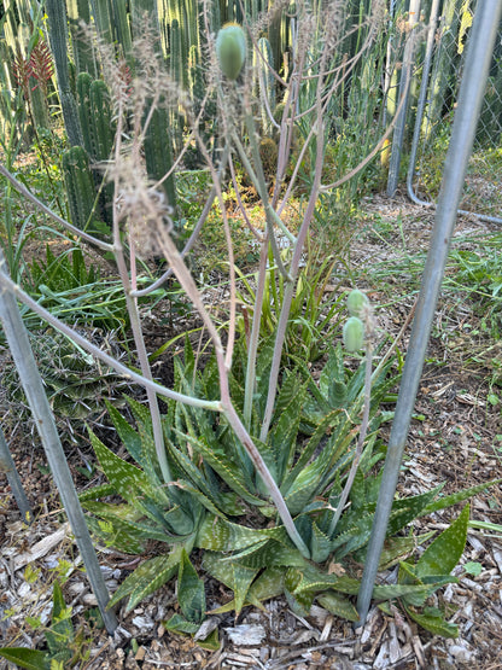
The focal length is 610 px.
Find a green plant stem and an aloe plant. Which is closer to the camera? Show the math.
Green plant stem: pixel (225, 388), depth ≈ 68.5 cm
Aloe plant: pixel (243, 496), depth ≈ 96.2 cm
Comparison: 68.5 < 96.2
Closer: green plant stem
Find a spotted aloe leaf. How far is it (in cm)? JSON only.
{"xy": [287, 432], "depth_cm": 100.4}
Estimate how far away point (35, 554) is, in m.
1.050
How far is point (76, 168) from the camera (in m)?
1.445
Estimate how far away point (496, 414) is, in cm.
132.8
